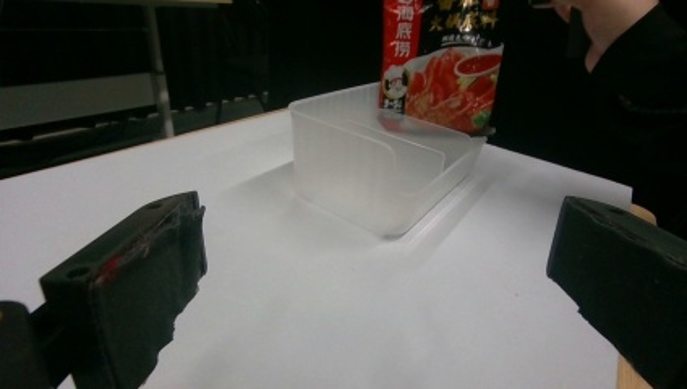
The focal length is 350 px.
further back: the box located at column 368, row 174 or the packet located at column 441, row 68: The packet.
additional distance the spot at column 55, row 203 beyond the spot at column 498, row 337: 0.079 m.
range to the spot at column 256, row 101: 2.709 m.
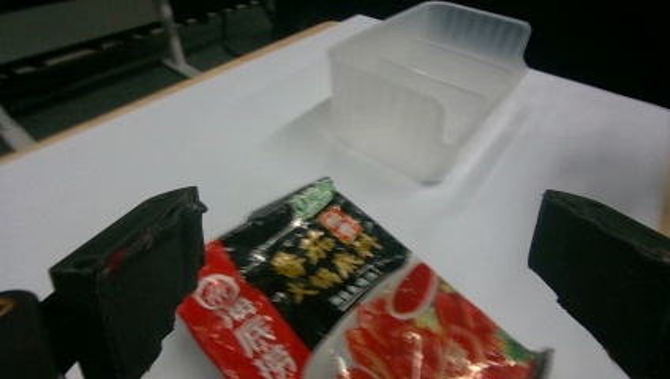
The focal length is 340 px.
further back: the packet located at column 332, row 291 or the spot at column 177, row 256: The packet located at column 332, row 291.
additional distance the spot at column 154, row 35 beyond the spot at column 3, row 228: 1.787 m.
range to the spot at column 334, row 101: 0.330 m.
